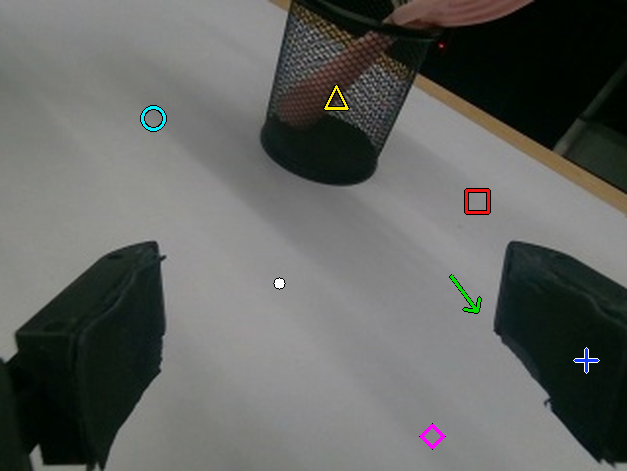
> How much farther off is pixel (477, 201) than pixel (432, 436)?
roughly 13.8 cm
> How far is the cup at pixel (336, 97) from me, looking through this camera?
roughly 23.7 cm
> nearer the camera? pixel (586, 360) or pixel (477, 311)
pixel (586, 360)
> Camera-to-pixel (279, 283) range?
roughly 20.0 cm
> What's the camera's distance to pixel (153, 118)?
roughly 27.1 cm
